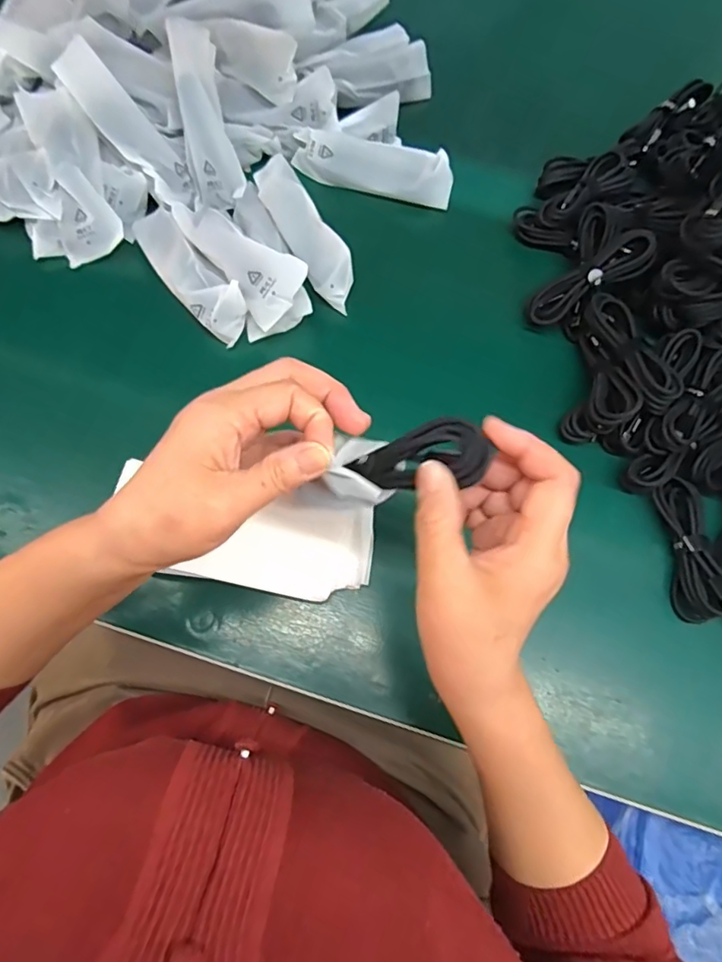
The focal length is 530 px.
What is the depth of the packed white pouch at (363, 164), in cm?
50.2
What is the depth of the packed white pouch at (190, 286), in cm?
45.6
